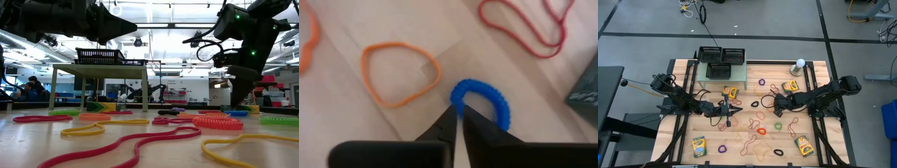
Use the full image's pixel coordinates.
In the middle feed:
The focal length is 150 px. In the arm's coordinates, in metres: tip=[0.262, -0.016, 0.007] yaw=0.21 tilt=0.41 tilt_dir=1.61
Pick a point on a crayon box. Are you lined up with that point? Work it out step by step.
Crayon box: pixel (586, 91)
Going straight down, the gripper lands at: (457, 108)
Offset right in the picture ≈ 0.110 m
Offset up in the picture ≈ 0.014 m
Picture right, in the arm's axes = (cos(yaw), sin(yaw)) = (cos(0.21), sin(0.21)) = (0.978, 0.208)
Picture up, in the arm's axes = (-sin(yaw), cos(yaw)) = (-0.208, 0.978)
Move = offset right × picture right + offset up × picture up = 0.110 × (0.978, 0.208) + 0.014 × (-0.208, 0.978) = (0.105, 0.037) m
New position = tip + move = (0.262, -0.016) + (0.105, 0.037) = (0.367, 0.021) m
Distance to move = √(0.105² + 0.037²) = 0.111 m
Lined up (within 0.02 m)? 0.111 ≥ 0.02, so no
